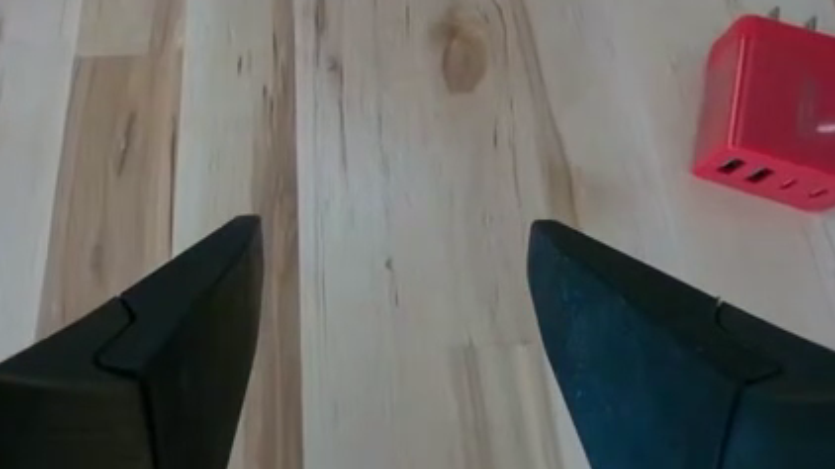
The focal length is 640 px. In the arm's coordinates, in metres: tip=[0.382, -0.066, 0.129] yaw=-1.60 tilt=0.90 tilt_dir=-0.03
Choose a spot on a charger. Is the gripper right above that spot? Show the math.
Charger: pixel (786, 113)
Where the gripper would land: (368, 387)
Offset right in the image: about 0.141 m
Offset up in the image: about 0.079 m
Image right, in the arm's axes = (cos(yaw), sin(yaw)) = (cos(-1.60), sin(-1.60)) = (-0.029, -1.000)
Image up, in the arm's axes = (-sin(yaw), cos(yaw)) = (1.000, -0.029)
Move = offset right * image right + offset up * image up = 0.141 * (-0.029, -1.000) + 0.079 * (1.000, -0.029) = (0.075, -0.143) m
Goal = tip + move = (0.382, -0.066) + (0.075, -0.143) = (0.457, -0.209) m
Length of the move = sqrt(0.075^2 + (-0.143)^2) = 0.161 m
Lined up (within 0.02 m)? 0.161 >= 0.02, so no
